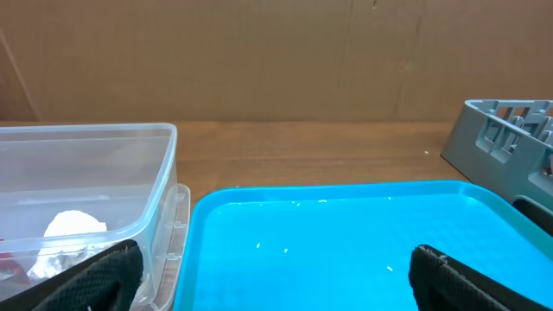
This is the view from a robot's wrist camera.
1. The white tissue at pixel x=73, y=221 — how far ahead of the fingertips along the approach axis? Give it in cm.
Roughly 14.6 cm.
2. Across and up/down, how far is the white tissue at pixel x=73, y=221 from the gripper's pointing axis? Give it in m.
Left 0.200 m / down 0.106 m.
